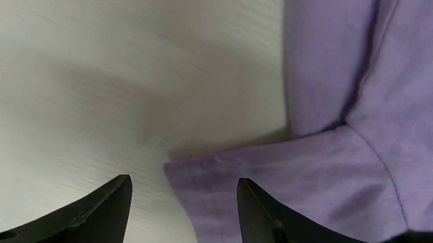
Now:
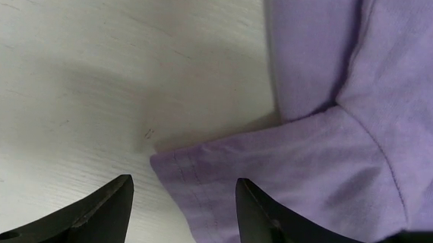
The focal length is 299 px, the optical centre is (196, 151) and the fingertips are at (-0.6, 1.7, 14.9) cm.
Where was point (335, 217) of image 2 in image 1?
[339, 229]
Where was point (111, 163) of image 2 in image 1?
[125, 168]
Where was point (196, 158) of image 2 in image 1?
[208, 167]
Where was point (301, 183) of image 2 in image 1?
[308, 196]
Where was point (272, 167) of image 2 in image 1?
[281, 179]
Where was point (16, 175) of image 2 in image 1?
[31, 175]
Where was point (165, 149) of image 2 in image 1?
[179, 158]
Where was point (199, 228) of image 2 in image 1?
[205, 235]
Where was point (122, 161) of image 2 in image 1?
[136, 167]
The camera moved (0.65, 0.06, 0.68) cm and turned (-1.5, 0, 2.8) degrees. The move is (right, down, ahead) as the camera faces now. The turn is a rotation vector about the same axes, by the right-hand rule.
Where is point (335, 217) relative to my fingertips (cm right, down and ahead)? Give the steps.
Same point in image 1: (339, 229)
Lens distortion: small
With the camera's turn undone = (339, 229) rotated by (1.5, 0, -2.8) degrees = (342, 214)
Parallax in x = 342 - 335 = 7 px, too small to triangulate
Depth ≈ 16.6 cm
Right of the camera = (x - centre x) · depth / focal length = (335 - 196) · 16.6 / 299 = 7.7 cm
Down from the camera = (y - centre y) · depth / focal length = (217 - 151) · 16.6 / 299 = 3.7 cm
Offset = (right, down, depth) - fingertips = (7.7, 3.7, 16.6) - (-0.6, 1.7, 14.9) = (8.3, 2.0, 1.7) cm
Would closing now pinch that exact spot? no
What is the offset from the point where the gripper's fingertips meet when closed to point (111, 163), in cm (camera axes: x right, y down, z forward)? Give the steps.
Same point in image 1: (125, 168)
Lens distortion: small
With the camera's turn undone = (125, 168) rotated by (1.5, 0, -2.8) degrees = (126, 164)
Parallax in x = 126 - 111 = 15 px
Pixels from centre = 126 - 196 = -70 px
Depth = (focal length · move right - pixels from centre · move ahead) / parallax = (299 · 0.65 - (-70) · 0.68) / 15 = (194.35 - (-47.6)) / 15 = 241.95 / 15 = 16.1 cm
Right of the camera = (x - centre x) · depth / focal length = (111 - 196) · 16.1 / 299 = -4.6 cm
Down from the camera = (y - centre y) · depth / focal length = (163 - 151) · 16.1 / 299 = 0.6 cm
Offset = (right, down, depth) - fingertips = (-4.6, 0.6, 16.1) - (-0.6, 1.7, 14.9) = (-4.0, -1.1, 1.2) cm
Would closing now pinch that exact spot? maybe
